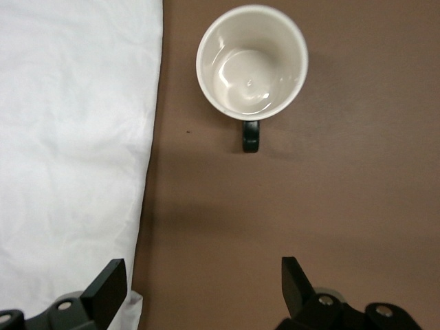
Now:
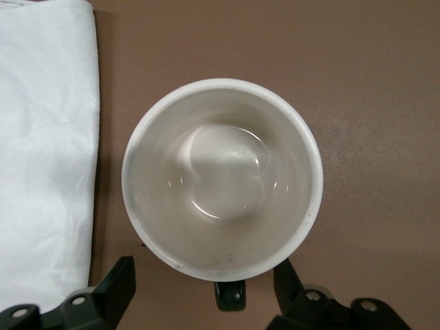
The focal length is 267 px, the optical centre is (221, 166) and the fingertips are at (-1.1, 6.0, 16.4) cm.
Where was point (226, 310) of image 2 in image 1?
[247, 150]
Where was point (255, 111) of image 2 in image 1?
[270, 33]
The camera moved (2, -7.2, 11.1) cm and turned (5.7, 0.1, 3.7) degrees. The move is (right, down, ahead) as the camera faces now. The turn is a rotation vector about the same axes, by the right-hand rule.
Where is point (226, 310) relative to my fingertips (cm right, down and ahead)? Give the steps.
Match in image 1: (247, 150)
Lens distortion: small
Corrected for the turn = (247, 150) rotated by (-5.7, -0.1, -3.7) degrees = (246, 175)
Parallax in y = 175 − 310 = -135 px
Pixels from centre = 175 − 166 = 9 px
Depth = (focal length × move down − pixels from centre × move ahead) / parallax = (267 × (-7.2) − 9 × 11.1) / (-135) = (-1922.4 − 99.9) / (-135) = -2022.3 / (-135) = 15.0 cm
Right of the camera = (x − centre x) × depth / focal length = (226 − 221) × 15.0 / 267 = 0.3 cm
Down from the camera = (y − centre y) × depth / focal length = (310 − 166) × 15.0 / 267 = 8.1 cm
From the fingertips = (right, down, depth) − fingertips = (0.3, 8.1, 15.0) − (-1.1, 6.0, 16.4) = (1.4, 2.1, -1.4) cm
Between the fingers? no
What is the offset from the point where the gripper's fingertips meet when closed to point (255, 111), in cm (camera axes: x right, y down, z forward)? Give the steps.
Match in image 1: (270, 33)
Lens distortion: small
Corrected for the turn = (270, 33) rotated by (-5.7, -0.1, -3.7) degrees = (260, 62)
Parallax in y = 62 − 111 = -49 px
Pixels from centre = 62 − 166 = -104 px
Depth = (focal length × move down − pixels from centre × move ahead) / parallax = (267 × (-7.2) − (-104) × 11.1) / (-49) = (-1922.4 − (-1154.4)) / (-49) = -768 / (-49) = 15.7 cm
Right of the camera = (x − centre x) × depth / focal length = (255 − 221) × 15.7 / 267 = 2.0 cm
Down from the camera = (y − centre y) × depth / focal length = (111 − 166) × 15.7 / 267 = -3.2 cm
From the fingertips = (right, down, depth) − fingertips = (2.0, -3.2, 15.7) − (-1.1, 6.0, 16.4) = (3.1, -9.2, -0.7) cm
Between the fingers? no
